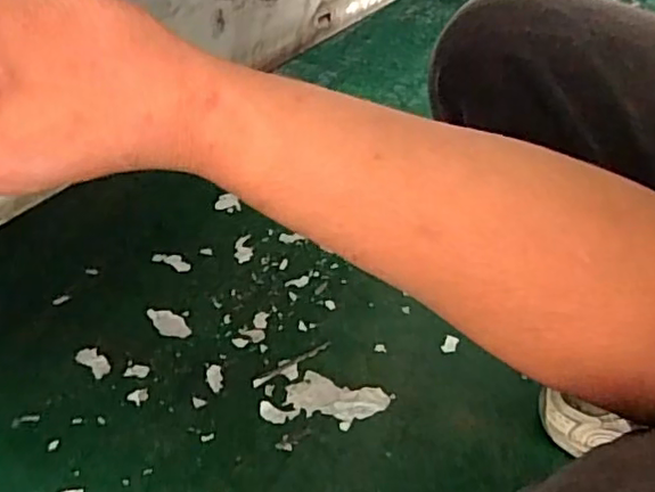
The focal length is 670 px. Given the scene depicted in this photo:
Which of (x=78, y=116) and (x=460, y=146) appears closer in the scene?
(x=78, y=116)

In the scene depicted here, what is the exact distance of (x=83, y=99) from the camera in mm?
240

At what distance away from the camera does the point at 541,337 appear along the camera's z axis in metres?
0.27

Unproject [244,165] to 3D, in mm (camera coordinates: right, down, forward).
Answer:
(-32, -32, 262)

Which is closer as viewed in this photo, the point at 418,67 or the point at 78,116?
the point at 78,116

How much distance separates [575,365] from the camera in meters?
0.27

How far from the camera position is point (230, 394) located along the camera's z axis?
69.8cm

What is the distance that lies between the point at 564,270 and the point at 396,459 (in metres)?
0.44

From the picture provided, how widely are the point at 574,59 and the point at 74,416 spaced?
55.8 cm

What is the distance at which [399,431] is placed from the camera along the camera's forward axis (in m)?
0.67

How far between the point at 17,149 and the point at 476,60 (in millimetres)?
302

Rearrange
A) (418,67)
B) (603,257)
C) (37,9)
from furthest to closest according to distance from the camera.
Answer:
(418,67) → (603,257) → (37,9)

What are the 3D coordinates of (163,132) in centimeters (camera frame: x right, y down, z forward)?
(-6.3, -4.4, 25.8)

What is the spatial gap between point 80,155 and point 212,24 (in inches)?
10.07

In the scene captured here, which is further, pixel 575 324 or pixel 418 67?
pixel 418 67

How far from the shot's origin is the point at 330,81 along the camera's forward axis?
121.8cm

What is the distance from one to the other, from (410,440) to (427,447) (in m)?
0.02

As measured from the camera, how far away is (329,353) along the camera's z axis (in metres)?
0.74

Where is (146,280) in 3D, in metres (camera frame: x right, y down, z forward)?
(-0.212, 0.040, 0.796)

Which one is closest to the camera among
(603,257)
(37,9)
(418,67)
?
(37,9)

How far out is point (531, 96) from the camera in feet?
1.40

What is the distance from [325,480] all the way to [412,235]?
0.43 metres

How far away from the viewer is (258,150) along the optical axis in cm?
26.0
